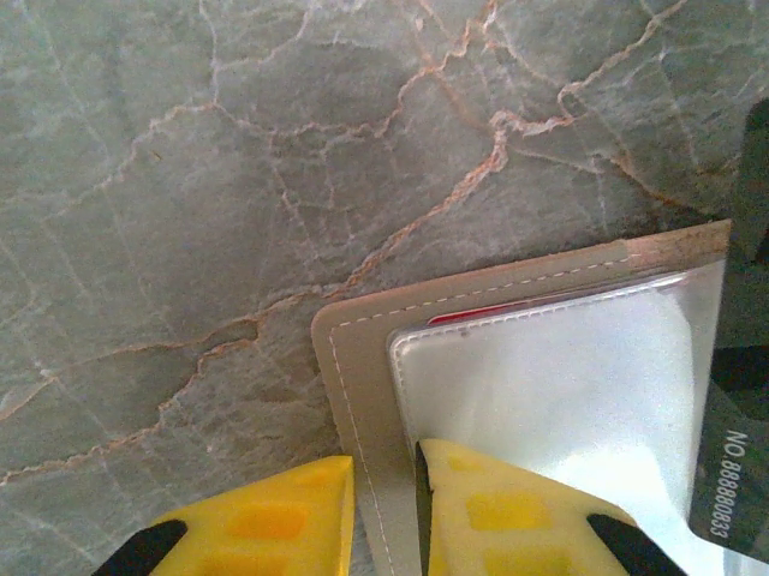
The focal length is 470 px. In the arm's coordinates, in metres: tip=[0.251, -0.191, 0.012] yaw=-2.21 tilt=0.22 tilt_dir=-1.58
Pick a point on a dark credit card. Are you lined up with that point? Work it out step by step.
Dark credit card: pixel (735, 456)
Where the gripper would land: (382, 456)
Error right in the image: about 0.065 m
Error up in the image: about 0.003 m
Image right, in the arm's axes = (cos(yaw), sin(yaw)) = (cos(-2.21), sin(-2.21)) = (-0.597, -0.803)
Image up, in the arm's axes = (-sin(yaw), cos(yaw)) = (0.803, -0.597)
Move = error right * image right + error up * image up = 0.065 * (-0.597, -0.803) + 0.003 * (0.803, -0.597) = (-0.036, -0.054) m
Target = tip + move = (0.251, -0.191) + (-0.036, -0.054) = (0.215, -0.245) m
Length of the move = sqrt((-0.036)^2 + (-0.054)^2) = 0.065 m
Lined up (within 0.02 m)? 0.065 >= 0.02, so no
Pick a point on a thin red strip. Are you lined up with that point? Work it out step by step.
Thin red strip: pixel (466, 316)
Where the gripper would land: (382, 456)
Error right in the image: about 0.017 m
Error up in the image: about 0.030 m
Image right, in the arm's axes = (cos(yaw), sin(yaw)) = (cos(-2.21), sin(-2.21)) = (-0.597, -0.803)
Image up, in the arm's axes = (-sin(yaw), cos(yaw)) = (0.803, -0.597)
Move = error right * image right + error up * image up = 0.017 * (-0.597, -0.803) + 0.030 * (0.803, -0.597) = (0.014, -0.032) m
Target = tip + move = (0.251, -0.191) + (0.014, -0.032) = (0.265, -0.223) m
Length of the move = sqrt(0.014^2 + (-0.032)^2) = 0.035 m
Lined up (within 0.02 m)? 0.035 >= 0.02, so no
